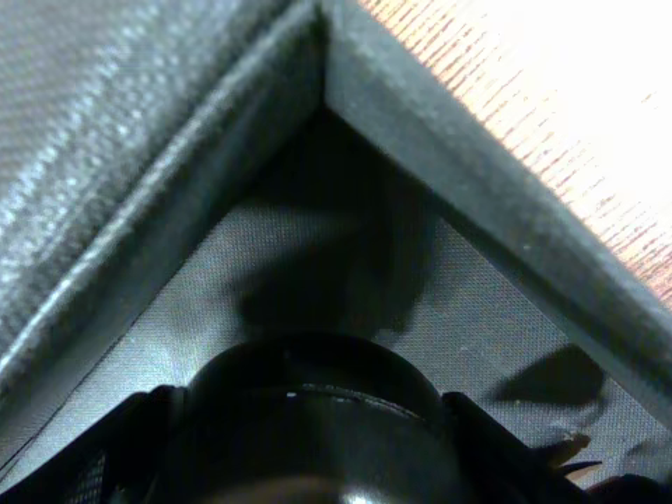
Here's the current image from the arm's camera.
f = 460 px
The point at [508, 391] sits 12.2cm from the camera.
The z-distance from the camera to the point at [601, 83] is 10.5cm.
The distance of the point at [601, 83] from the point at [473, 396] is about 8.1cm.
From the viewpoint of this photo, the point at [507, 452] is 6.9cm away.
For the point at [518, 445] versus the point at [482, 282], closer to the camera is the point at [518, 445].
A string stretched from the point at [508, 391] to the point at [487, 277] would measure 3.3cm.
